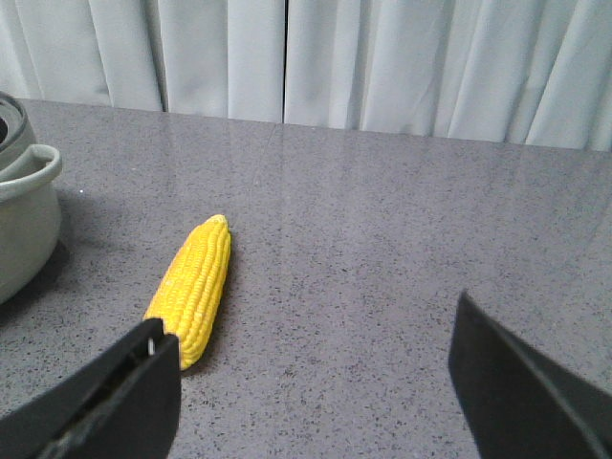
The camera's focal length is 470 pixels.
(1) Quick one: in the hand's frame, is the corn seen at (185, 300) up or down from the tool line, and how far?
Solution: down: 11 cm
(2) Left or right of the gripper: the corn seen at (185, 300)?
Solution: left
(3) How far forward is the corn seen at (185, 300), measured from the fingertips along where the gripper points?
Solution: 21 cm
